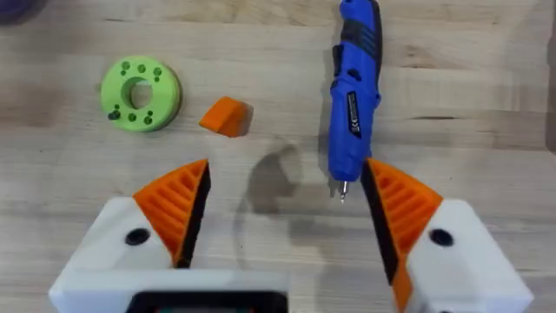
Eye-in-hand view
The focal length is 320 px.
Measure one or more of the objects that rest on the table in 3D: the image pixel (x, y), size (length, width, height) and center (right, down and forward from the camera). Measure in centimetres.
- orange plastic block: [227, 116]; [3.8, 2.4, 8.8]; [-5.3, -4.2, 33.9] cm
- green plastic ring: [115, 87]; [9.1, 8.3, 2.2]; [-15.9, -7.3, 37.8] cm

